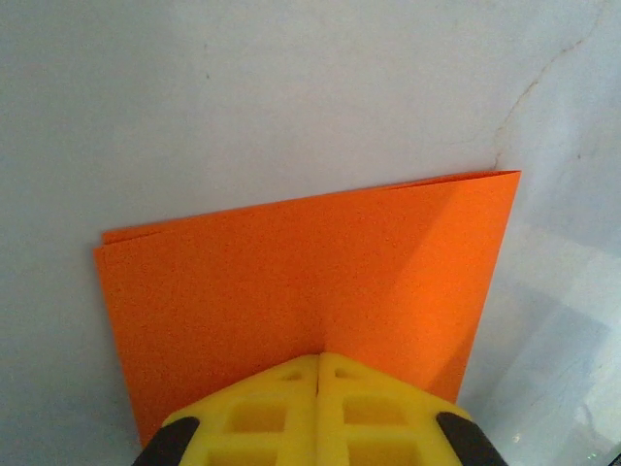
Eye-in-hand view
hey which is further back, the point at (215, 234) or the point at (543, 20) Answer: The point at (543, 20).
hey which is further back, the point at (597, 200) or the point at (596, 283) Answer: The point at (596, 283).
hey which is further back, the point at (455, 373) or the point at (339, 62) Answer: The point at (455, 373).
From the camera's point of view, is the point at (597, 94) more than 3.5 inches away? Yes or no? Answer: Yes.
